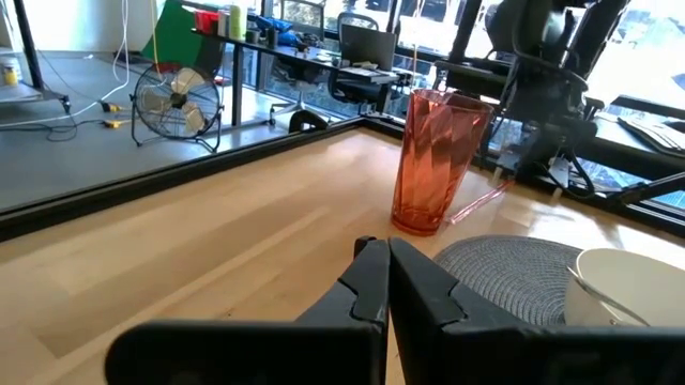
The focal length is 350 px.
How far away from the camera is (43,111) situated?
2.955 meters

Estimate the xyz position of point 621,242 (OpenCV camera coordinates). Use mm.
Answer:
(417, 70, 519)

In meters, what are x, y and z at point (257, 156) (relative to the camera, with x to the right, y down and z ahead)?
(-0.139, -0.062, 0.545)

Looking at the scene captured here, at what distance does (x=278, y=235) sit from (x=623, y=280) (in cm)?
34.7

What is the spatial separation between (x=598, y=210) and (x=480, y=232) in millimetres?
323

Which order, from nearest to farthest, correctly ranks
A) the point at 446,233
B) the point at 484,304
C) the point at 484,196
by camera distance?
the point at 484,304, the point at 446,233, the point at 484,196

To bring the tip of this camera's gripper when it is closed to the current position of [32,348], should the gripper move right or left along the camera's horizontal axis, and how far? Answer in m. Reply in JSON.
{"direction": "left", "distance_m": 0.208}

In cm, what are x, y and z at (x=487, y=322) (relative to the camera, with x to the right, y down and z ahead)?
(2.4, 2.1, 5.8)

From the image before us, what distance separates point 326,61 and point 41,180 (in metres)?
1.882

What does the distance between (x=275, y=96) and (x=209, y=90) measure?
119.6 cm

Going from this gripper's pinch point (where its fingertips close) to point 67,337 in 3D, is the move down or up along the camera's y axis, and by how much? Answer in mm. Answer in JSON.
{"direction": "down", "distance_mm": 75}

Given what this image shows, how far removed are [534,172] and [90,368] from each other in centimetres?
70.5

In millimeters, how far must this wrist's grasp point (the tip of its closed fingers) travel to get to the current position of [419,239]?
321

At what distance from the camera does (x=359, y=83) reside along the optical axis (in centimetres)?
252.4

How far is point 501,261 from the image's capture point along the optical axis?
397 millimetres

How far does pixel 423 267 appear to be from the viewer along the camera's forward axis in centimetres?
8.3

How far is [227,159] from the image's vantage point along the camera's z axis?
0.498m

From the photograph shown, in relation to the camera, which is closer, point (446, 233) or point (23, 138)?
point (446, 233)

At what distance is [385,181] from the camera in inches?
22.08

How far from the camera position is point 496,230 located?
478 mm

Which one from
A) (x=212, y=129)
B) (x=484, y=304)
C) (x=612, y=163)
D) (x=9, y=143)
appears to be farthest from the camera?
(x=212, y=129)

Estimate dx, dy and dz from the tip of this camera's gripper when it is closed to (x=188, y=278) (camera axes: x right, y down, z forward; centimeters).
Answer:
(-14.4, 5.1, 18.5)

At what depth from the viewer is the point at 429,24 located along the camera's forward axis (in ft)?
10.337

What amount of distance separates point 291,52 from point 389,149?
6.610 ft

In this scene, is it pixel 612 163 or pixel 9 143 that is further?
pixel 9 143

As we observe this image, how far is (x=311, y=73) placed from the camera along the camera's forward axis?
269.0cm

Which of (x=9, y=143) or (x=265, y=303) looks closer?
(x=265, y=303)
